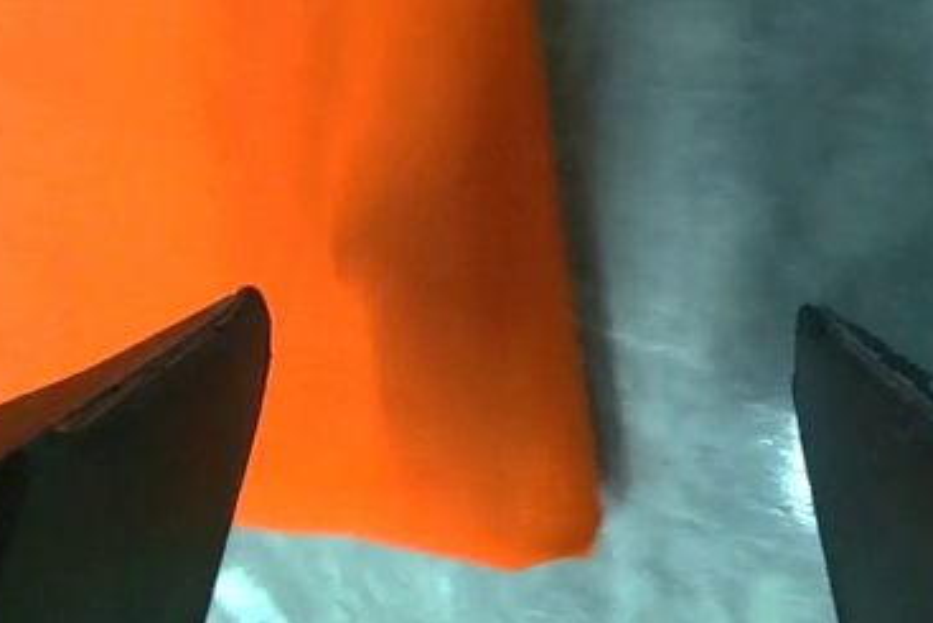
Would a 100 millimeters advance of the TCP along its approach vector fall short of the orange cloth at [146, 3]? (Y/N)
N
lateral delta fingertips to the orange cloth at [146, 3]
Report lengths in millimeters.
left 71 millimeters
